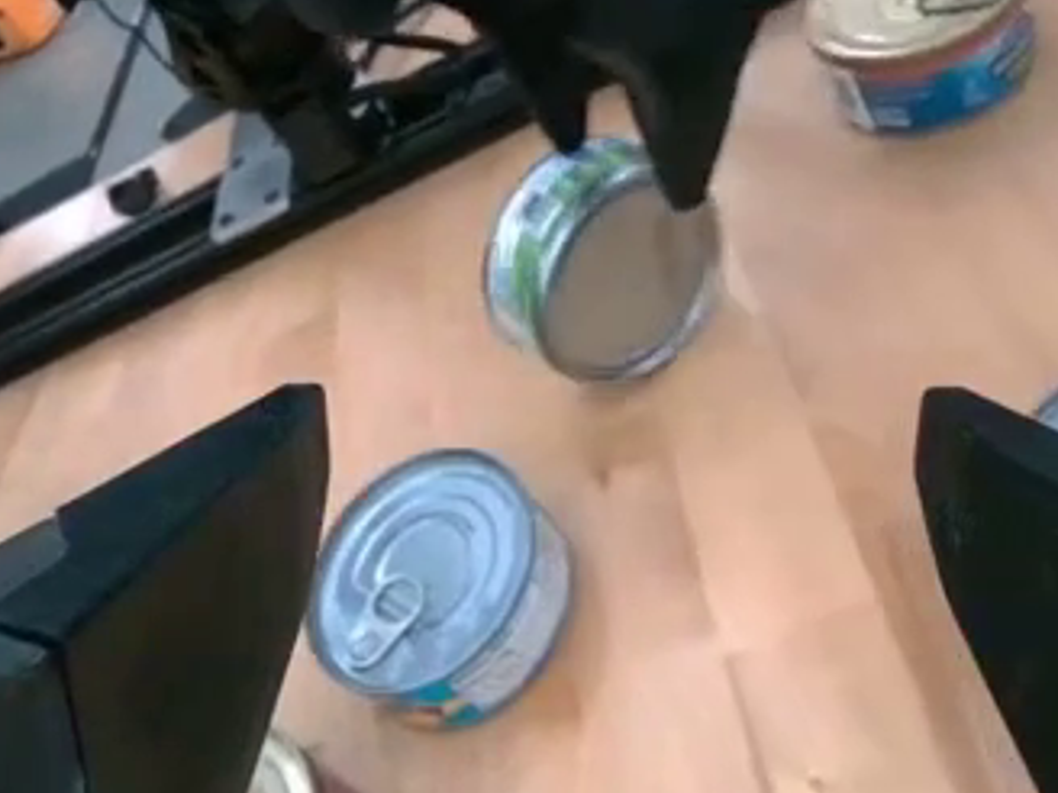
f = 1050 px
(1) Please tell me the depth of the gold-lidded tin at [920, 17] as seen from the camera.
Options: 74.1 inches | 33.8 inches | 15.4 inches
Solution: 15.4 inches
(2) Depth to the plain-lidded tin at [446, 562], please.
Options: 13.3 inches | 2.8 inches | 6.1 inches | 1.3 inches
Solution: 13.3 inches
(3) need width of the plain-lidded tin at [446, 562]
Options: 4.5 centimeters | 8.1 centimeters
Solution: 8.1 centimeters
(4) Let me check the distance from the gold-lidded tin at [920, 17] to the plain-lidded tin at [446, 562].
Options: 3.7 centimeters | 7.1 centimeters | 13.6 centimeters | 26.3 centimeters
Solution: 26.3 centimeters
